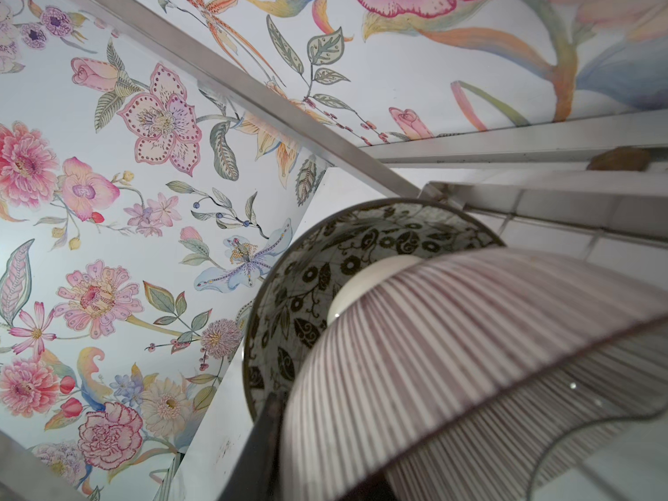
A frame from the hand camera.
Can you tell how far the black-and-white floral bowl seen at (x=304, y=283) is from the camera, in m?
The black-and-white floral bowl seen at (x=304, y=283) sits about 0.14 m away.
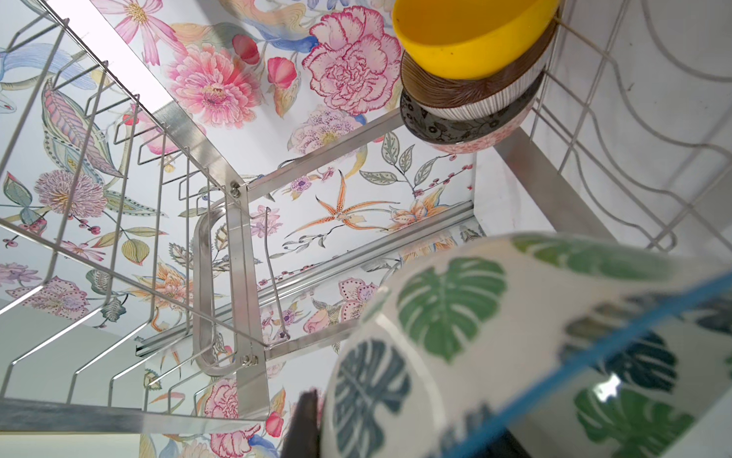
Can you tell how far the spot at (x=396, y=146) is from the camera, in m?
The spot at (x=396, y=146) sits about 0.59 m away.
